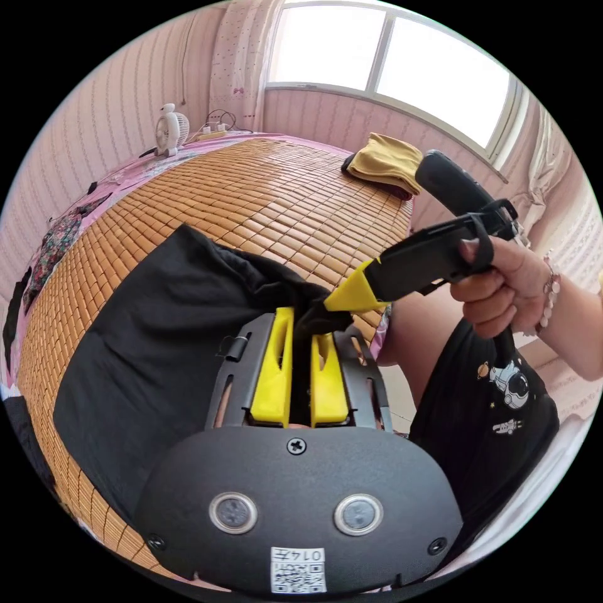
The spot at column 262, row 333 is how far from the camera in m?
=> 0.095 meters.
The spot at column 211, row 301 is how far from the camera in m?
=> 0.229 meters.
The spot at column 367, row 374 is how far from the camera in m?
=> 0.077 meters.
The spot at column 439, row 347 is how far from the camera in m?
=> 0.199 meters.
The spot at column 328, row 281 is how far from the camera in m?
=> 0.278 meters.
The spot at column 192, row 276 is how far from the camera in m?
=> 0.242 meters.
